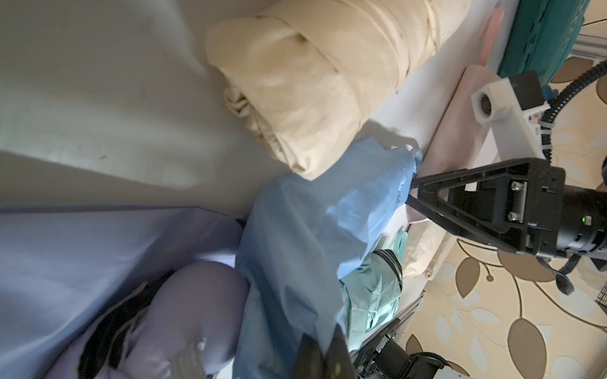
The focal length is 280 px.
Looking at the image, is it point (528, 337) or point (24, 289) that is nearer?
point (24, 289)

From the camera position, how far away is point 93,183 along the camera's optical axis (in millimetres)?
99

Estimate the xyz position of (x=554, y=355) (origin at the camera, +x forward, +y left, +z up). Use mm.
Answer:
(645, -612, -377)

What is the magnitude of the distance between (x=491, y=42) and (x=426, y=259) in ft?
0.910

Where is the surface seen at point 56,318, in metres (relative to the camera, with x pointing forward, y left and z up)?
(0.091, 0.074, -0.036)

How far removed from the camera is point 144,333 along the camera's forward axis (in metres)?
0.111

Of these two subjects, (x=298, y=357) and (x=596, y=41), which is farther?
(x=596, y=41)

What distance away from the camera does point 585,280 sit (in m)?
0.617

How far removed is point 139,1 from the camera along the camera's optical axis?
0.282 ft

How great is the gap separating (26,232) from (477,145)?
1.124 feet

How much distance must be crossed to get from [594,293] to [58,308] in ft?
3.056

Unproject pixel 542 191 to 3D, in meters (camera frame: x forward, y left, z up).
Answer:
(0.206, -0.188, -0.002)

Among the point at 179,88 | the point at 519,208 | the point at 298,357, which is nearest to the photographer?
the point at 298,357

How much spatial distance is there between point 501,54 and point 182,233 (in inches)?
17.32

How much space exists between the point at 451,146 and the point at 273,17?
26.1cm

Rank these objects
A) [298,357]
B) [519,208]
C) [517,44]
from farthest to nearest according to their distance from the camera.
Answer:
[517,44] → [519,208] → [298,357]

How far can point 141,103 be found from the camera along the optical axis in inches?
3.86

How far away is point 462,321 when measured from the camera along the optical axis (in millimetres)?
775

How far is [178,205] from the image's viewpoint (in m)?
0.125

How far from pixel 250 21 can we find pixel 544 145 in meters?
0.295

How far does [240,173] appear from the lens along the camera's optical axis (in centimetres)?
14.0

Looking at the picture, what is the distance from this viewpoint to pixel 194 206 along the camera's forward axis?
5.14 inches

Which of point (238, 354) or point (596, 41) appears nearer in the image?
point (238, 354)
